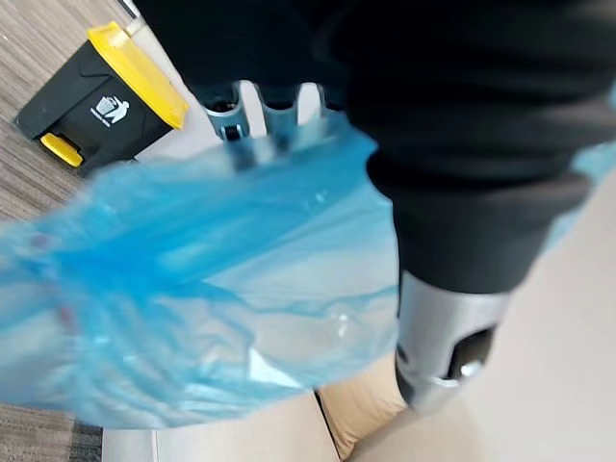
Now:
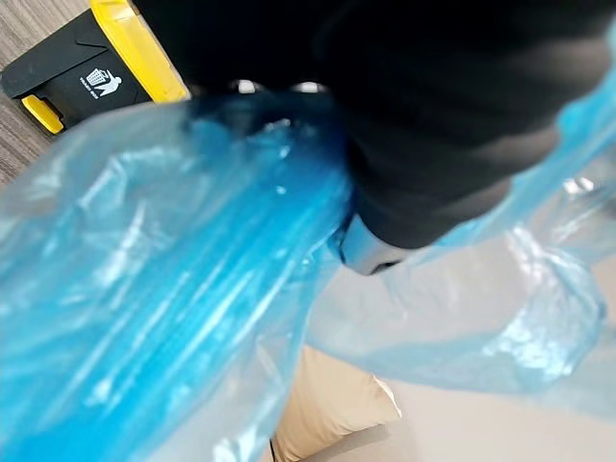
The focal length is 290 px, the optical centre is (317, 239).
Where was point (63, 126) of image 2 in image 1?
[82, 158]
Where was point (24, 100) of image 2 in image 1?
[43, 139]
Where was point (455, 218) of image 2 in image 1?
on the gripper
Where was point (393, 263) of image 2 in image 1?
moved
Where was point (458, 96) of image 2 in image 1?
on the gripper
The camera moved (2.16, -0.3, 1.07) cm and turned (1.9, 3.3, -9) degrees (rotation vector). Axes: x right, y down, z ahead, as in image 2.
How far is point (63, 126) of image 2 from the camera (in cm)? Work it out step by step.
Same point in image 1: (82, 158)
Lens distortion: small
Corrected for the turn = (82, 158) rotated by (-1.9, -3.3, 9) degrees = (72, 126)
Parallax in x = 72 - 63 = 9 px, too small to triangulate
Depth by eye ≈ 89.4 cm
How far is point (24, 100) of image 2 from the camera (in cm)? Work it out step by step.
Same point in image 1: (43, 139)
Lens distortion: small
Corrected for the turn = (43, 139) rotated by (-1.9, -3.3, 9) degrees = (33, 100)
Parallax in x = 33 - 24 = 9 px, too small to triangulate
Depth by eye ≈ 79.8 cm
